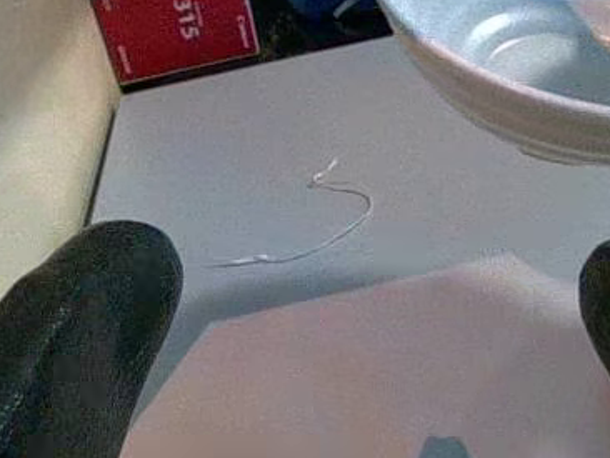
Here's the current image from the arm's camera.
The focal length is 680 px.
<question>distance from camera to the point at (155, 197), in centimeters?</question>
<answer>Approximately 47.7 centimeters.</answer>
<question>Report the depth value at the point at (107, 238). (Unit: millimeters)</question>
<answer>Roughly 86 millimeters from the viewpoint.</answer>
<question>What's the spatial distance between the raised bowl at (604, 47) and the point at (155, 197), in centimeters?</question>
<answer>approx 31.0 centimeters</answer>
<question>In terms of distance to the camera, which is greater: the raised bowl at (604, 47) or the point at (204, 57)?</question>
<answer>The point at (204, 57), it's more distant.</answer>
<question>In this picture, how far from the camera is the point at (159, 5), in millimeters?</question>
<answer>Estimated at 689 millimeters.</answer>
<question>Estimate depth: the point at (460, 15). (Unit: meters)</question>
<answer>Approximately 0.276 meters.</answer>
